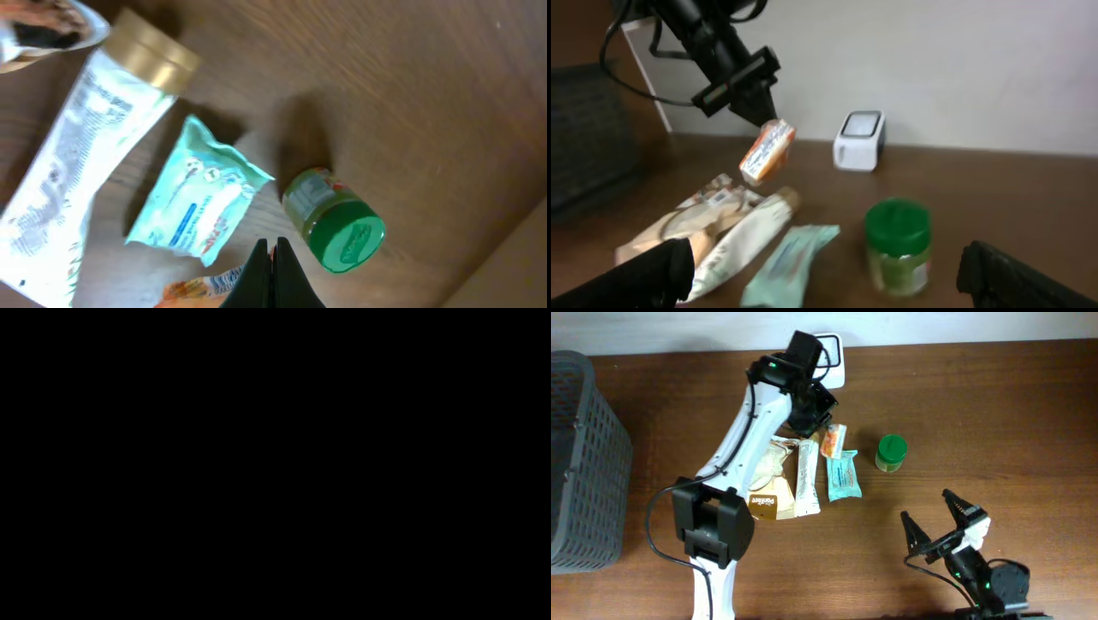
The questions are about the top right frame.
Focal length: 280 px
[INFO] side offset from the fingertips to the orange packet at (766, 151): 6.2 centimeters to the left
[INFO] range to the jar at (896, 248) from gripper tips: 19.3 centimeters
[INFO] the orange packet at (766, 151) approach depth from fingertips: 20.4 centimeters
